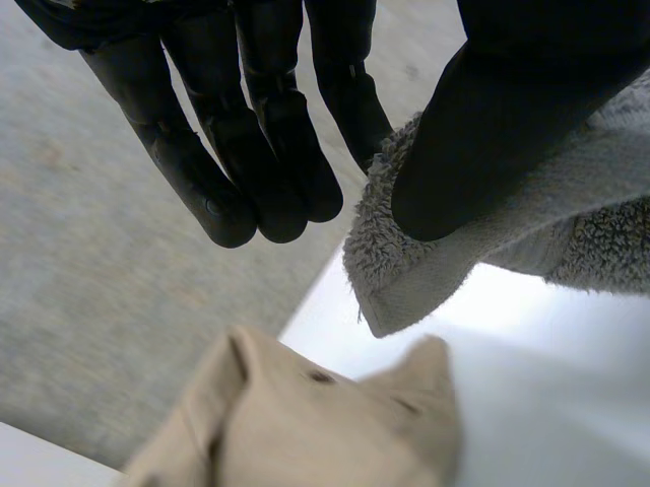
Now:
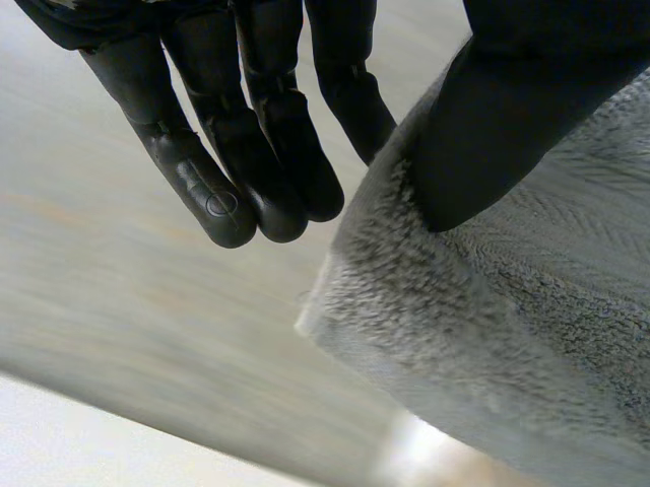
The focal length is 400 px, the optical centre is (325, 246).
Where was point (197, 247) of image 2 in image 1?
[17, 191]
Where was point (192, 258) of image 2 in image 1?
[8, 201]
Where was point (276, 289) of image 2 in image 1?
[103, 252]
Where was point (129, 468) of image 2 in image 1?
out of view
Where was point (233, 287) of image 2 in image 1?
[52, 241]
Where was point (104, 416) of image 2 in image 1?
out of view
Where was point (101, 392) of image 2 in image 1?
out of view
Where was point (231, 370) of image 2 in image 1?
[32, 330]
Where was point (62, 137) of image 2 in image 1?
out of view
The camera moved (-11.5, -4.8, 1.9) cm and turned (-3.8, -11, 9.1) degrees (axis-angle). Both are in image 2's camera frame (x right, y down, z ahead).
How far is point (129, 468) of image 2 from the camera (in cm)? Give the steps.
Match in image 1: out of view, so can't triangulate
Estimated depth ≈ 48.0 cm
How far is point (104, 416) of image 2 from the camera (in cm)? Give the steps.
Match in image 1: out of view, so can't triangulate
Estimated depth ≈ 48.5 cm
